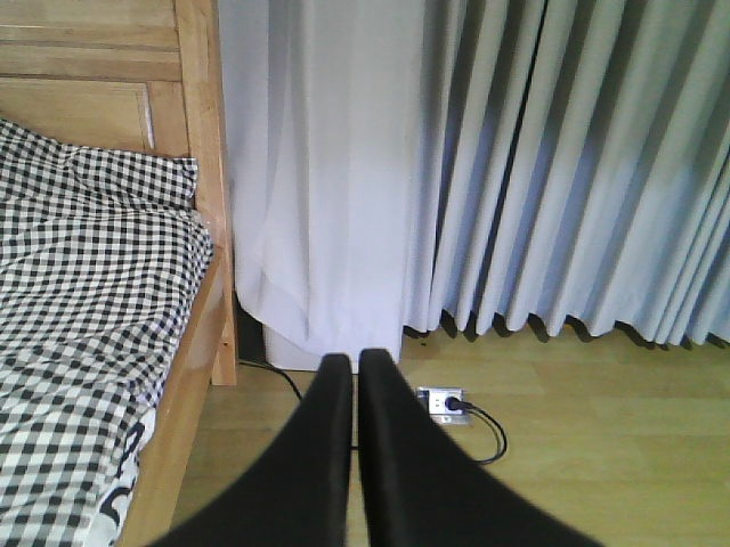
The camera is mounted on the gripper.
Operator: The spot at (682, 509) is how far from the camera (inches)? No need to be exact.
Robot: 46
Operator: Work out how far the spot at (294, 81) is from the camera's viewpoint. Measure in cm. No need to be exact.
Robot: 112
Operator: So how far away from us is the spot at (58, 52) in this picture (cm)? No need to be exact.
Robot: 100
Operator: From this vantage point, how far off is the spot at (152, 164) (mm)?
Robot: 1073
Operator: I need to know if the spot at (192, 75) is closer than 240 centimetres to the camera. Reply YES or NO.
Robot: YES
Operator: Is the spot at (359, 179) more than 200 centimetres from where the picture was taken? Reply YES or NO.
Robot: NO
